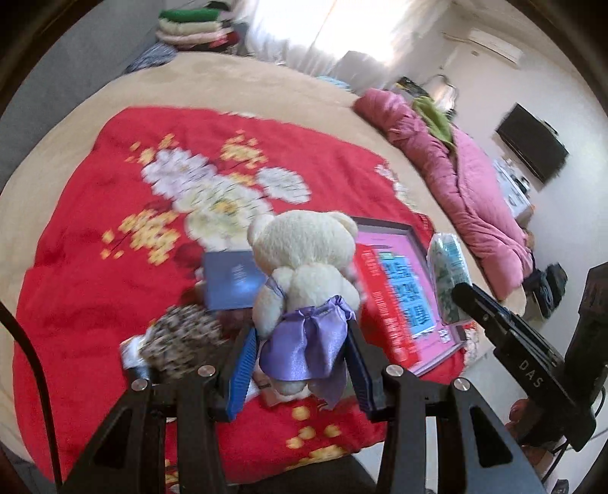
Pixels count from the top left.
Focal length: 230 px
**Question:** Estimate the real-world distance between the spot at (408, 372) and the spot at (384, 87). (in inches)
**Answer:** About 137.2 inches

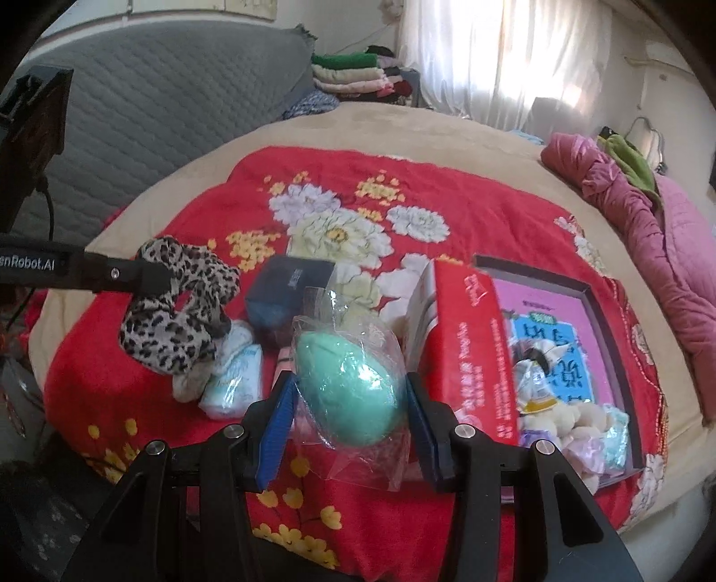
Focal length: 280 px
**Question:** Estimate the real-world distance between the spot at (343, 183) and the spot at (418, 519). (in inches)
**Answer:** About 21.9 inches

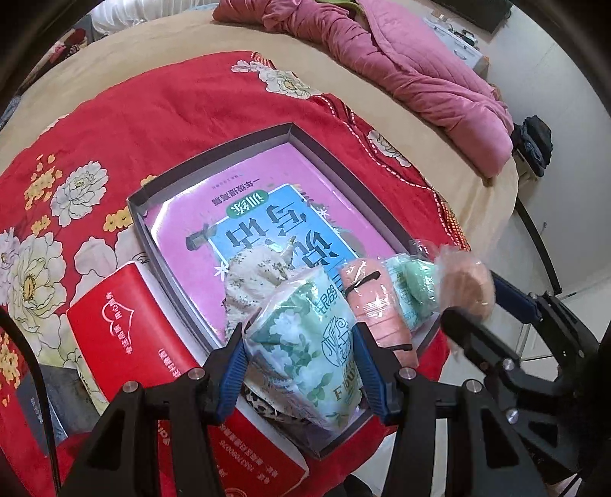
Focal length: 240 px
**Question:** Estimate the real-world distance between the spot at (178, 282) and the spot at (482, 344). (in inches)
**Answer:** About 9.2 inches

